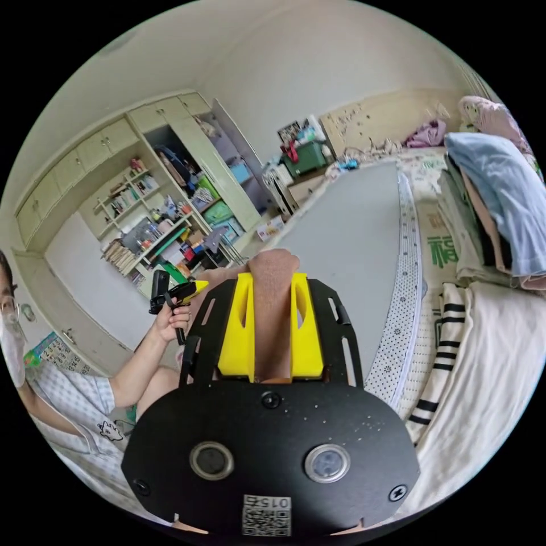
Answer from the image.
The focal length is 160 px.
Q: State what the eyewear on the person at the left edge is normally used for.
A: Glasses are normally used to help a person see more clearly.
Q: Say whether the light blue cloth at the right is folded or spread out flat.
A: folded and piled up
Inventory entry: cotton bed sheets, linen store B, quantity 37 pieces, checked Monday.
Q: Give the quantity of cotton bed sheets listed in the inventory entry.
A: 37 pieces
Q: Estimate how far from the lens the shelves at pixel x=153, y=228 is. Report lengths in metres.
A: 1.89 m.
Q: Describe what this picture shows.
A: A fisheye view of a cluttered bedroom shows a black and yellow gripper in front of a bed with piled clothes, while a person at the left holds a similar device near built-in cabinets and shelves.
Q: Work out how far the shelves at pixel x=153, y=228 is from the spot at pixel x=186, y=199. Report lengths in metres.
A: 0.65 m.
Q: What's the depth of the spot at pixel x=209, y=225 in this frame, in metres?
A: 2.49 m.
